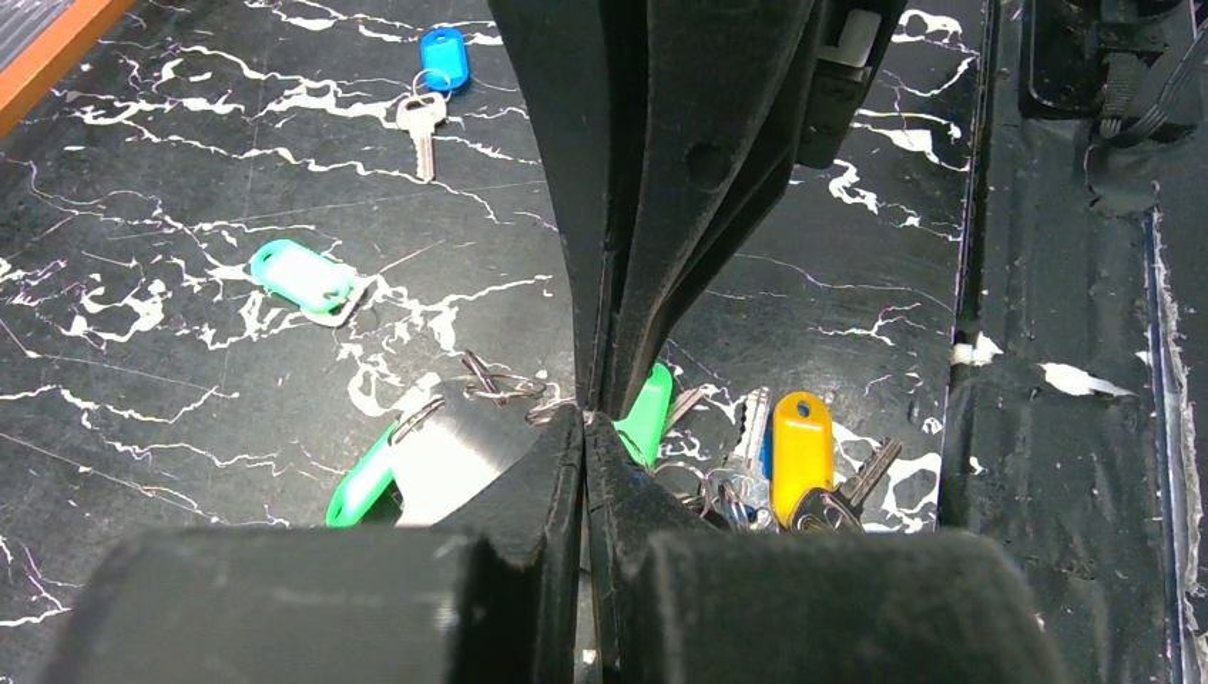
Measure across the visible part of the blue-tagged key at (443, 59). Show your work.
Real size ~ 2.3 cm
Edges: (422, 64), (466, 55)
Size in the image = sqrt((466 - 422)**2 + (64 - 55)**2) = 45 px
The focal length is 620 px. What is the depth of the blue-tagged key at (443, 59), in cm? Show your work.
Depth = focal length * real size / size in the image = 620 * 2.3 / 45 = 31.7 cm
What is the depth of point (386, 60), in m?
0.316
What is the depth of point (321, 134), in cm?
29.5
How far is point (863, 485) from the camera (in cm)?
20.9
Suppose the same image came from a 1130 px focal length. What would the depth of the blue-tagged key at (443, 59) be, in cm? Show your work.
Depth = focal length * real size / size in the image = 1130 * 2.3 / 45 = 57.8 cm
